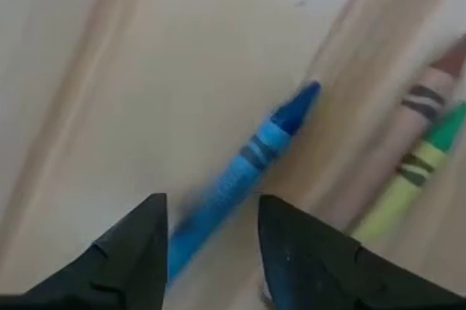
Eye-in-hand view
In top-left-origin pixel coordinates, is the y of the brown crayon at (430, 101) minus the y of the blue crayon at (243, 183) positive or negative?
negative
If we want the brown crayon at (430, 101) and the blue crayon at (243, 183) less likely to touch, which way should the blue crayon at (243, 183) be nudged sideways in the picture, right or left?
left
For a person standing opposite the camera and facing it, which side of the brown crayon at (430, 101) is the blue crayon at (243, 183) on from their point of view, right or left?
right
